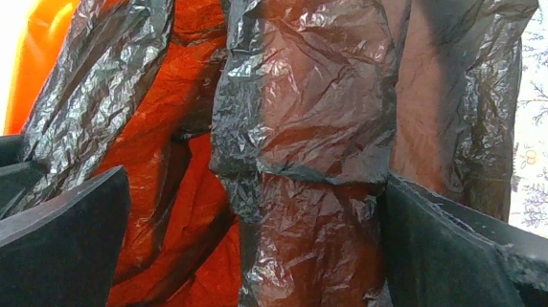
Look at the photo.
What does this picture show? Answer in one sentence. Dark gripper fingers reach in from both sides around crinkled, see-through black plastic film, with orange-red material showing through and a pale patterned surface at the right.
how much to nudge the hand left or right for the point located at 320,31 Right: 2.1 centimeters
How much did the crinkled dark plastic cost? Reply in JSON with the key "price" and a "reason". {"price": null, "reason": "The price can't be told from the photo."}
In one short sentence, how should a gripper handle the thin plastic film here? Pinch a loose fold gently and lift slowly so the film doesn't tear.
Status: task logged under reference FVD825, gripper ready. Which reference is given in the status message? FVD825
